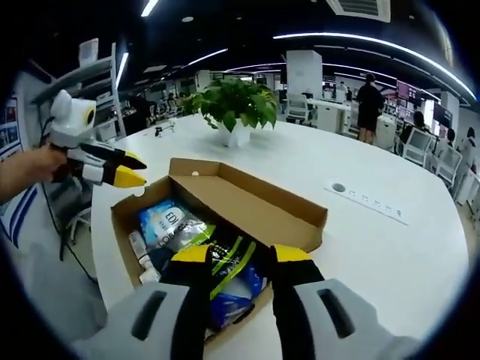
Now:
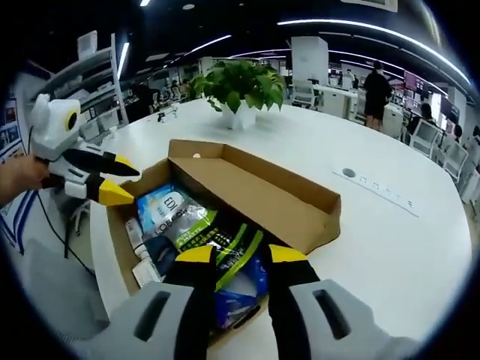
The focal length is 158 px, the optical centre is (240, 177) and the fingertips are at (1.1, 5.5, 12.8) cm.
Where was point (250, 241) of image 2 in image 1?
[245, 251]
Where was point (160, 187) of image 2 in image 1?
[162, 203]
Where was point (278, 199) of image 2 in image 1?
[270, 215]
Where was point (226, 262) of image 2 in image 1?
[224, 269]
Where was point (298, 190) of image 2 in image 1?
[289, 206]
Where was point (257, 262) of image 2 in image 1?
[252, 270]
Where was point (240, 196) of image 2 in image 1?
[236, 212]
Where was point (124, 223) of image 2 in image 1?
[127, 235]
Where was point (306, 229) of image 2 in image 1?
[294, 240]
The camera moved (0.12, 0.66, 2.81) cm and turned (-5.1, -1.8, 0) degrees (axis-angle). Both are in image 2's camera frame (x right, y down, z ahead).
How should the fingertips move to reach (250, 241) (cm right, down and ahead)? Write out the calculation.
In image 1: (245, 251)
Lens distortion: small
Corrected for the turn = (245, 251) rotated by (5.1, 1.8, 0) degrees = (250, 235)
Disparity in y = 235 - 241 = -6 px, too small to triangulate
Depth by eye ≈ 15.5 cm
Right of the camera ≈ 1.0 cm
Down from the camera ≈ 6.7 cm
Offset = (right, down, depth) - fingertips = (1.0, 6.7, 15.5) - (1.1, 5.5, 12.8) = (-0.1, 1.2, 2.7) cm
Is that point where the fingertips would close? no
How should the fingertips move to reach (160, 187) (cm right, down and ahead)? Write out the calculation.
In image 1: (162, 203)
Lens distortion: small
Corrected for the turn = (162, 203) rotated by (5.1, 1.8, 0) degrees = (169, 188)
Disparity in x = 169 - 160 = 9 px, too small to triangulate
Depth by eye ≈ 30.2 cm
Right of the camera ≈ -16.7 cm
Down from the camera ≈ 2.2 cm
Offset = (right, down, depth) - fingertips = (-16.7, 2.2, 30.2) - (1.1, 5.5, 12.8) = (-17.8, -3.3, 17.4) cm
Is that point where the fingertips would close? no
